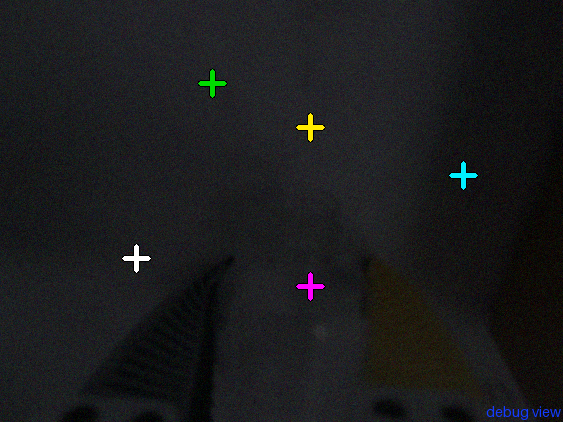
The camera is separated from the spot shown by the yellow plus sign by 4.3 in.
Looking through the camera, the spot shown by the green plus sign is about 4.0 in away.
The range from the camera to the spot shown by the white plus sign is 5.0 in.
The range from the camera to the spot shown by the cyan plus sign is 4.7 in.
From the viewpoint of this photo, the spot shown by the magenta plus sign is 4.1 in away.
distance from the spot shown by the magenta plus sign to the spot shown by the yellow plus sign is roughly 1.7 in
